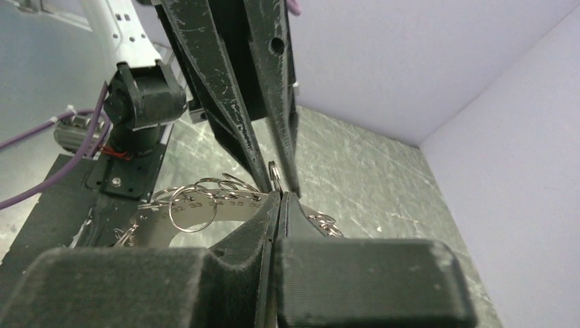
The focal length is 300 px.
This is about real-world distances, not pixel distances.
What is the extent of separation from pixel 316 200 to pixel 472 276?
0.408m

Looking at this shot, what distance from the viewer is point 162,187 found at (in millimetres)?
452

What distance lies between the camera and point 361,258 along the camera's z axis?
33 mm

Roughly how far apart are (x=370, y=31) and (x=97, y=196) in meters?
0.605

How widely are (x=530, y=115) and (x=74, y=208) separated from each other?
888 mm

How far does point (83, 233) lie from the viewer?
36.2 cm

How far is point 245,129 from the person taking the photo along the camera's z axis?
15.2cm

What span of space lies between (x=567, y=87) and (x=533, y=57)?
12.2 centimetres

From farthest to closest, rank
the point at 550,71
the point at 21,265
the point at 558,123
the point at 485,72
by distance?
the point at 485,72 → the point at 550,71 → the point at 558,123 → the point at 21,265

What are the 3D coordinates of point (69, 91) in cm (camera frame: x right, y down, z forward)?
(-36.7, -11.5, 47.6)

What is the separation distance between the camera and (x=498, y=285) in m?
0.637

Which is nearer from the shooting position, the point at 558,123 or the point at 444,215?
the point at 558,123

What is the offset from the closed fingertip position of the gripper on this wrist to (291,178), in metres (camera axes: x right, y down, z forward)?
(0.004, -0.011, 0.009)

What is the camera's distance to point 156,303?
3.0 cm

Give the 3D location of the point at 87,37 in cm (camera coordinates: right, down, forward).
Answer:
(-40.2, -24.2, 56.9)

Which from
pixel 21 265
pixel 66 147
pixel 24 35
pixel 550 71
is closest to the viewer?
pixel 21 265

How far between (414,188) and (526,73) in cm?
38.0

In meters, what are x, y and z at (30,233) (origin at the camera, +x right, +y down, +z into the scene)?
(-0.303, 0.081, 0.336)

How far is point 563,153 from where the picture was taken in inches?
23.40

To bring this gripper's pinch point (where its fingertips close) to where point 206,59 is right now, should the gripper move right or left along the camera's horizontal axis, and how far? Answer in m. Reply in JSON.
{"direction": "left", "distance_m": 0.038}

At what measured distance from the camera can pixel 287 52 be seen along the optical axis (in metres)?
0.158

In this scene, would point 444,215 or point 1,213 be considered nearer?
point 1,213

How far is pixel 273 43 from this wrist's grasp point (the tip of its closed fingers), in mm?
80

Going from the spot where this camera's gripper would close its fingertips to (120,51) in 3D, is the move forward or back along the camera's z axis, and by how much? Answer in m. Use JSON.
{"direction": "forward", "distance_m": 0.208}

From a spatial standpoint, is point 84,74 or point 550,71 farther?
point 550,71

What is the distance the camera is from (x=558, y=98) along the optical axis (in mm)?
630

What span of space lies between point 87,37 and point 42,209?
0.382m
